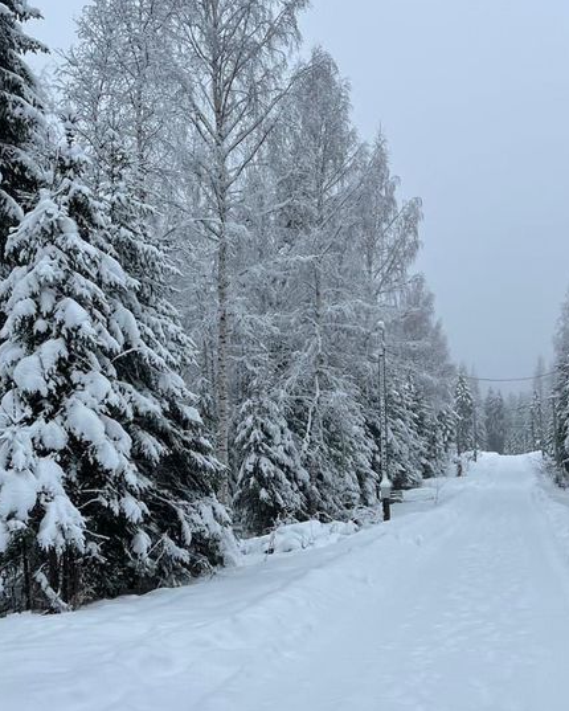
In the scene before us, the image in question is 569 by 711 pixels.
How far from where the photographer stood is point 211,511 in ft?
31.9

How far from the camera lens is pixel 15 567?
706 cm

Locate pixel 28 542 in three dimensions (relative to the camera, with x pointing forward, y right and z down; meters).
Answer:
(6.92, -2.81, 2.04)

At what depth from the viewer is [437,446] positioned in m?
49.0

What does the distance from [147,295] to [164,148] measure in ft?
15.1

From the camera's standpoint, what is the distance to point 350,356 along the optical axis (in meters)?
17.8

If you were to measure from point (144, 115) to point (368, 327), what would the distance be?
8671mm

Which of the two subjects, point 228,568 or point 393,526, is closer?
point 228,568

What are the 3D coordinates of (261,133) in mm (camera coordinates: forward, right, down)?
(13738, -523, -4919)

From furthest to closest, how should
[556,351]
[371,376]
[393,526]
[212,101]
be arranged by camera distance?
[556,351] → [371,376] → [393,526] → [212,101]

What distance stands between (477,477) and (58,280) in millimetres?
51707

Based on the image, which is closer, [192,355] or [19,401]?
[19,401]

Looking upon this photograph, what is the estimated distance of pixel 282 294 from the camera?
16582 mm

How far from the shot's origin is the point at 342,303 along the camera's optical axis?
16.7m

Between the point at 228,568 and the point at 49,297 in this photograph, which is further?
the point at 228,568

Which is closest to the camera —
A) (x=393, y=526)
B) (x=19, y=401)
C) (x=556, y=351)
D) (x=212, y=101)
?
(x=19, y=401)

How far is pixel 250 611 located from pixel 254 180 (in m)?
9.68

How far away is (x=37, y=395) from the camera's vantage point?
723 centimetres

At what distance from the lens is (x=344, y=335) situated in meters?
17.7

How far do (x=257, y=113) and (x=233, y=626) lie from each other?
34.2ft

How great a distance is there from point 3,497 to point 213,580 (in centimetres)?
405

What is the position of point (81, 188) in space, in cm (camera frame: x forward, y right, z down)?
(766, -251, -206)

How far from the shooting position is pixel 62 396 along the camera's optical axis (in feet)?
24.2
